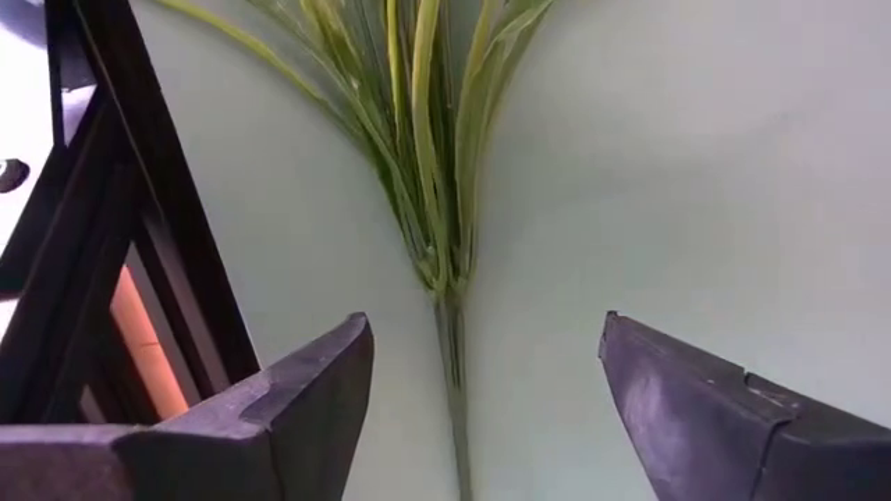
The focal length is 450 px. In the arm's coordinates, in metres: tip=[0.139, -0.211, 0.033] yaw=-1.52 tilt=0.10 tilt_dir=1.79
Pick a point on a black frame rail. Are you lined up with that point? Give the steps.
Black frame rail: pixel (132, 238)
Going straight down, the gripper lands at: (494, 264)
Error right in the image ≈ -0.115 m
Error up in the image ≈ 0.012 m
Image right, in the arm's axes = (cos(yaw), sin(yaw)) = (cos(-1.52), sin(-1.52)) = (0.051, -0.999)
Image up, in the arm's axes = (-sin(yaw), cos(yaw)) = (0.999, 0.051)
Move = error right · image right + error up · image up = -0.115 · (0.051, -0.999) + 0.012 · (0.999, 0.051) = (0.006, 0.115) m
Goal = tip + move = (0.139, -0.211) + (0.006, 0.115) = (0.145, -0.096) m
Length of the move = √(0.006² + 0.115²) = 0.115 m
Lined up (within 0.02 m)? 0.115 ≥ 0.02, so no
